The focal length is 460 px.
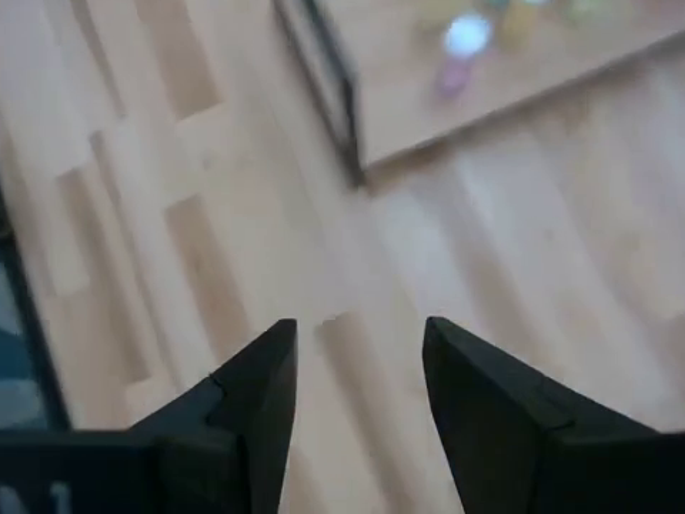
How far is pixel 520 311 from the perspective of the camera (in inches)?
15.44

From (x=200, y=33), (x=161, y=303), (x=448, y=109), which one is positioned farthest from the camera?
(x=200, y=33)

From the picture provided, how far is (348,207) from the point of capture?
1.351 feet

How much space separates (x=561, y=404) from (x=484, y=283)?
0.343m

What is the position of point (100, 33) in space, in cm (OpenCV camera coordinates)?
(-24.4, -22.5, 45.0)

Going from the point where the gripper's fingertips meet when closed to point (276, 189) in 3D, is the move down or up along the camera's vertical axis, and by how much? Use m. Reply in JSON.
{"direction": "up", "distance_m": 0.081}

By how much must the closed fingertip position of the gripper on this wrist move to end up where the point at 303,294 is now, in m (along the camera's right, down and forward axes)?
(-0.039, 0.014, 0.293)

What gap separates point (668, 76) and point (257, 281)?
40.1cm

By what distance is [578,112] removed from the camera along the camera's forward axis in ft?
1.360

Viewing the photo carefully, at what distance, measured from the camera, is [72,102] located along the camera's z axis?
1.444 feet

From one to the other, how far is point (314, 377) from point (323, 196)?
15.9cm

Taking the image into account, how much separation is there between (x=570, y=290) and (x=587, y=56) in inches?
7.39

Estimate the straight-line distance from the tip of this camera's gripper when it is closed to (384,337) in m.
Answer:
0.291

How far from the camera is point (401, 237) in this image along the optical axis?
406 mm

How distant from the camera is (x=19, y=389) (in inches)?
15.85

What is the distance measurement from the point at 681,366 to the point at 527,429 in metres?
0.407

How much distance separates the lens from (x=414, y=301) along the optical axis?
39.7 cm

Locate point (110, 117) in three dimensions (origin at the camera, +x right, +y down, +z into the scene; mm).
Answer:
(-226, -136, 436)

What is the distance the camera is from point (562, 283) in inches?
15.52

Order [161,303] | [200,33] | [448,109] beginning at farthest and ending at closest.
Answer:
[200,33] > [161,303] > [448,109]

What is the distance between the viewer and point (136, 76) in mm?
441

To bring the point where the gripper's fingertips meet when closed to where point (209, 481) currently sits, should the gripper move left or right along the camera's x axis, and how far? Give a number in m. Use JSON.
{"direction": "left", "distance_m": 0.018}

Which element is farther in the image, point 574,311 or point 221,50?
point 221,50

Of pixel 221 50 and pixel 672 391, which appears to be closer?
pixel 672 391

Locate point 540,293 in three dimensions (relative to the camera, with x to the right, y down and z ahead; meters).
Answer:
(0.164, 0.031, 0.394)

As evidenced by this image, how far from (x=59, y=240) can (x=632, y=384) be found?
51.6 cm

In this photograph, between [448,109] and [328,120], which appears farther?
[328,120]
